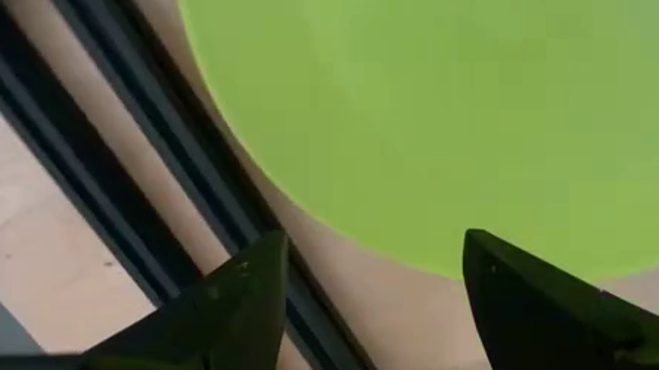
estimated depth of the point at (x=224, y=317) - 64 mm.
the point at (x=530, y=3) range from camera - 176 mm.
the point at (x=611, y=269) observed depth - 195 mm.
the point at (x=357, y=279) behind the point at (x=444, y=235) (depth) - 37 mm.
the point at (x=257, y=217) z-depth - 226 mm.
the point at (x=419, y=18) depth - 186 mm.
the point at (x=444, y=235) distance from the point at (x=530, y=3) - 101 mm.
